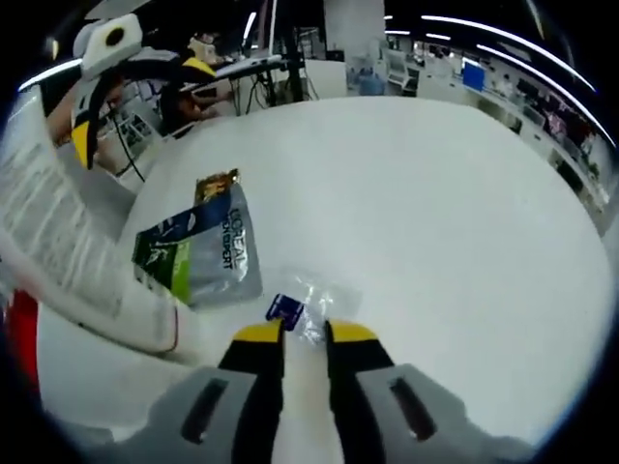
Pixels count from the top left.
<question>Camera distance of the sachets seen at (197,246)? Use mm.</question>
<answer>Estimated at 169 mm.</answer>
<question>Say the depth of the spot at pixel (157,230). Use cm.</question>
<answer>The depth is 19.0 cm.</answer>
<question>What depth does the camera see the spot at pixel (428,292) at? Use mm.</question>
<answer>Depth: 126 mm.</answer>
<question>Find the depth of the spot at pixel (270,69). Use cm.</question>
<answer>41.3 cm from the camera.</answer>
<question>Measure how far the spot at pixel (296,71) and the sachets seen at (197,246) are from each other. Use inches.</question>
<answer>Somewhere around 24.6 in.</answer>
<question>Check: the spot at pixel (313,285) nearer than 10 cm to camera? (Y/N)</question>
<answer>N</answer>
